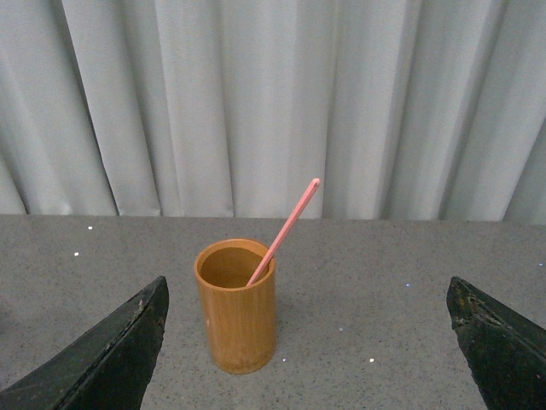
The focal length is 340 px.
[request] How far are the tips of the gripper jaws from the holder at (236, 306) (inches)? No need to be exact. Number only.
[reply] 9
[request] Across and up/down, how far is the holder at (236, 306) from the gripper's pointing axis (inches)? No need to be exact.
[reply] 2 left, 7 down
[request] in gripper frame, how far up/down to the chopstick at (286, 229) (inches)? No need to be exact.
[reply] 4 down
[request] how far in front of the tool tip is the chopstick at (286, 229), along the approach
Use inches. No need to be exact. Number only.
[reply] 7
